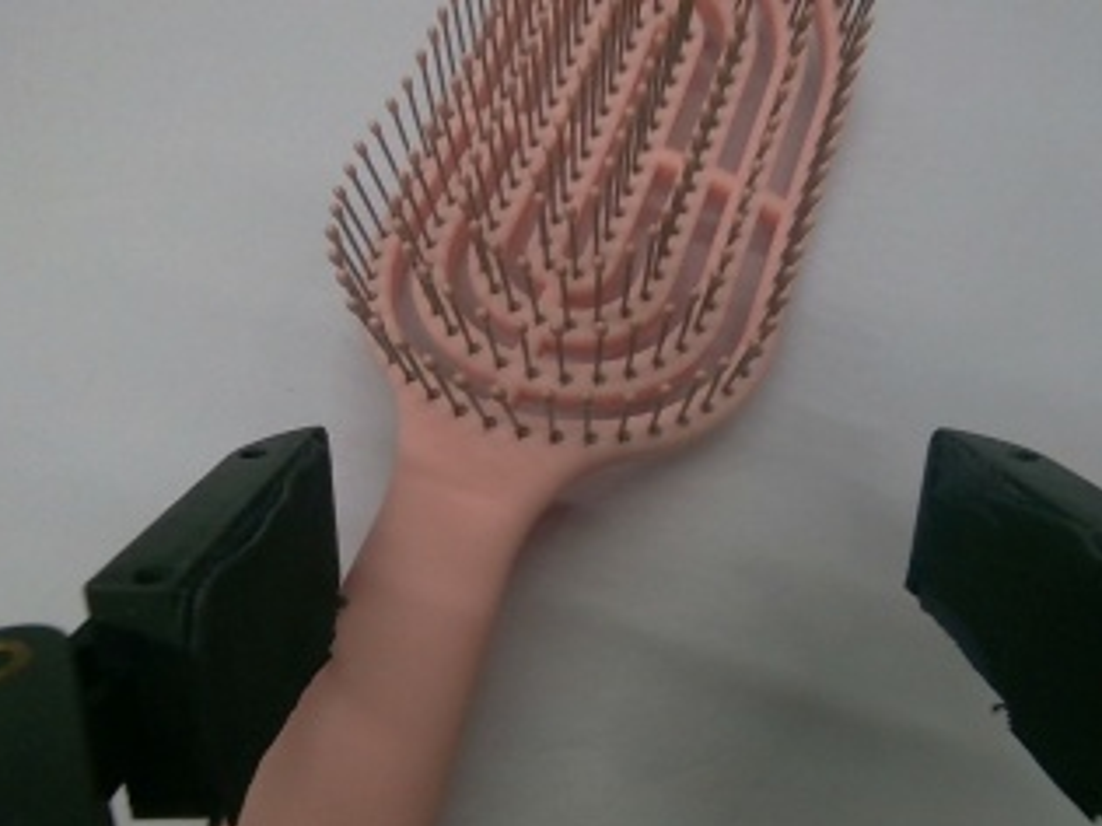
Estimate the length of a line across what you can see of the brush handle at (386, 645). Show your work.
True span ≈ 1.8 cm
Edges: (337, 628), (476, 677)
Span in pixels = sqrt((476 - 337)^2 + (677 - 628)^2) = 147 px
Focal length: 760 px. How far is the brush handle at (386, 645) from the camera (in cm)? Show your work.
Depth = focal length * true span / span in pixels = 760 * 1.8 / 147 = 9.3 cm
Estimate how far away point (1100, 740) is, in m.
0.067
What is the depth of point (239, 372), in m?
0.137
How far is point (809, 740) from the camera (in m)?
0.118
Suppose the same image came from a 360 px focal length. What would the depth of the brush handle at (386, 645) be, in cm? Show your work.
Depth = focal length * true span / span in pixels = 360 * 1.8 / 147 = 4.4 cm
